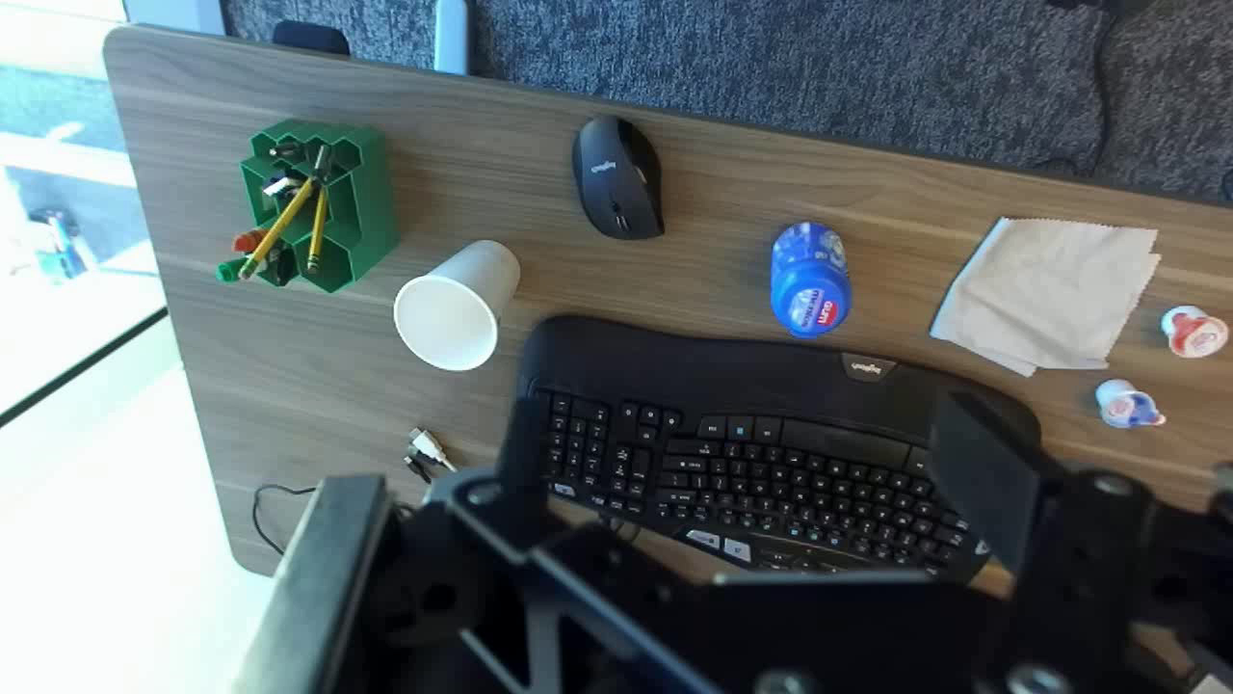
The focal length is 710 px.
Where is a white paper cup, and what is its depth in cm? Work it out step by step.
Location: (486, 275)
Opposite edges: (406, 346), (519, 278)
Apparent span = √((519 - 406)² + (346 - 278)²) = 132 px
Real span ≈ 11.2 cm
Distance from the camera = focal length · real span / apparent span = 710 · 11.2 / 132 = 60.2 cm
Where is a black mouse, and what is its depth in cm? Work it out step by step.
Location: (616, 178)
Opposite edges: (614, 116), (620, 239)
Apparent span = √((620 - 614)² + (239 - 116)²) = 123 px
Real span ≈ 9.7 cm
Distance from the camera = focal length · real span / apparent span = 710 · 9.7 / 123 = 56.0 cm
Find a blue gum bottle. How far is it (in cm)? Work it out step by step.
Location: (809, 280)
Opposite edges: (770, 286), (847, 272)
Apparent span = √((847 - 770)² + (286 - 272)²) = 78 px
Real span ≈ 5.5 cm
Distance from the camera = focal length · real span / apparent span = 710 · 5.5 / 78 = 50.1 cm
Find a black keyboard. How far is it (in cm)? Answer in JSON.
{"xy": [674, 360], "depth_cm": 64.1}
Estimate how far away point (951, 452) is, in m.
0.153
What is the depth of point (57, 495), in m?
1.143
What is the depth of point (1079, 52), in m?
1.097
